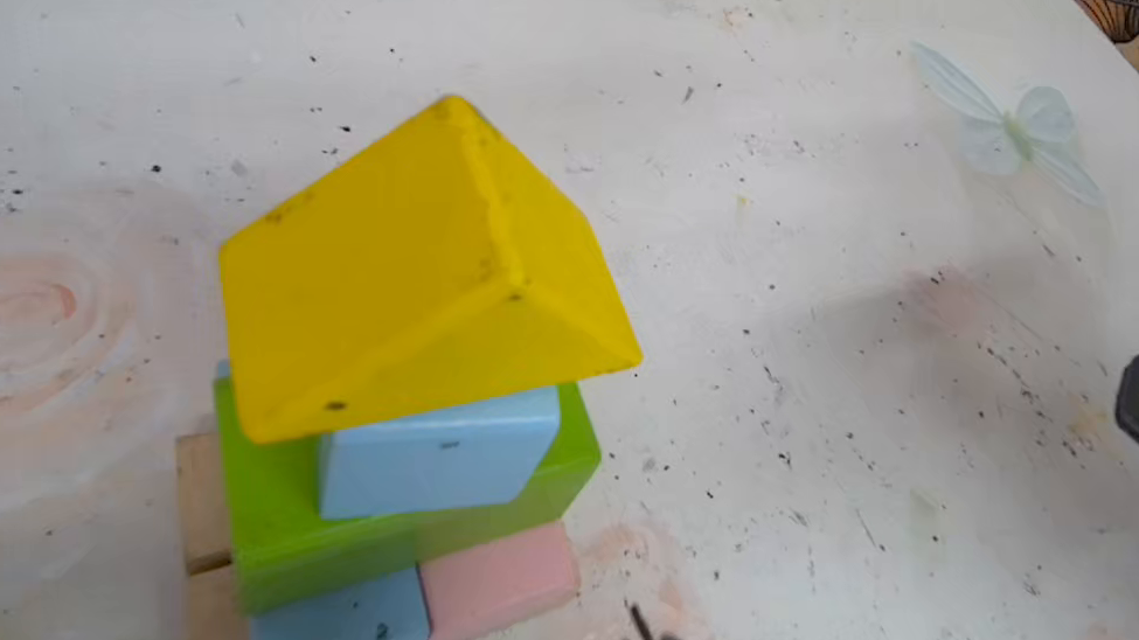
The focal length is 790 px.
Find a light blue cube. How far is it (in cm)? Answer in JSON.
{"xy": [435, 464], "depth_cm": 11.2}
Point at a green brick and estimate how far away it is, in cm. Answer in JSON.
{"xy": [333, 531], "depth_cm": 12.0}
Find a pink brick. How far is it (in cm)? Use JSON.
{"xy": [502, 586], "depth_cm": 15.3}
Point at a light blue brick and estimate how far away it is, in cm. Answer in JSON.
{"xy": [339, 639], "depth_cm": 13.8}
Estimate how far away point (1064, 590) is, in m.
0.24
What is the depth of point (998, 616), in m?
0.23
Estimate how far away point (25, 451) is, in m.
0.16
